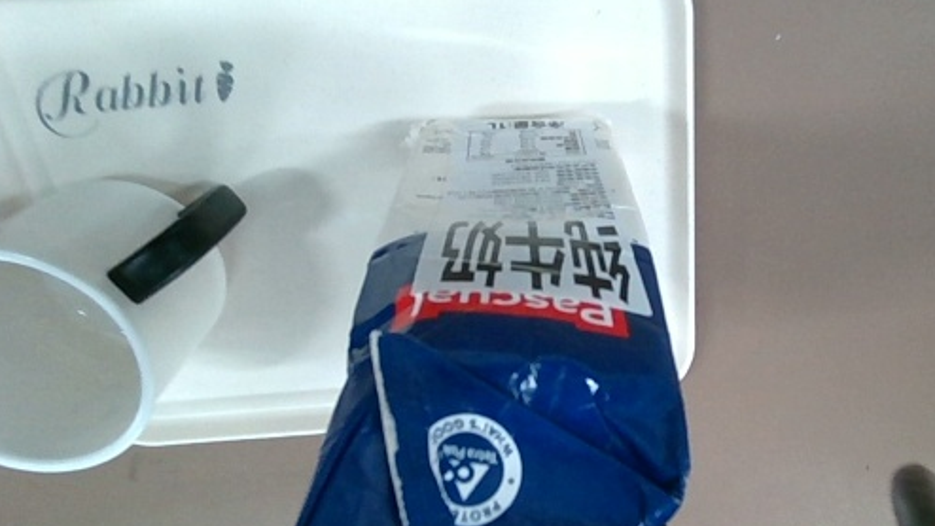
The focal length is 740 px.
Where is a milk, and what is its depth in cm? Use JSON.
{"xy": [521, 364], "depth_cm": 12.2}
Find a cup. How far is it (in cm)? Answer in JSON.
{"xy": [67, 345], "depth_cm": 31.6}
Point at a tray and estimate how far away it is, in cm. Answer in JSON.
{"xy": [332, 61], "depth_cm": 29.9}
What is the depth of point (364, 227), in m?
0.330
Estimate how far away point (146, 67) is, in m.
0.298
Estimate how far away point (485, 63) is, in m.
0.301
